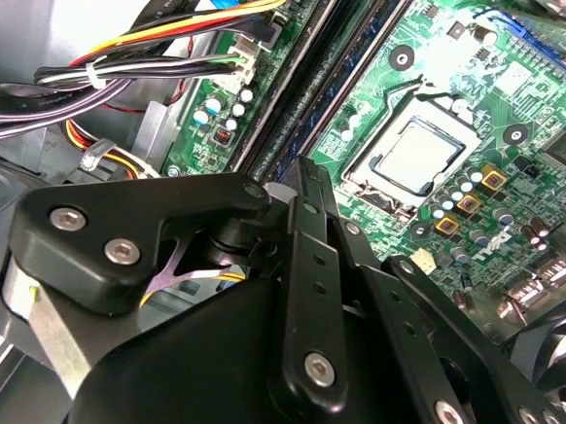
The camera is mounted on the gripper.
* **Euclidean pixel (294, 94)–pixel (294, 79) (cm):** 0.8
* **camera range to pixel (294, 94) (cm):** 19.4
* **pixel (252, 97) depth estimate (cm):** 18.8
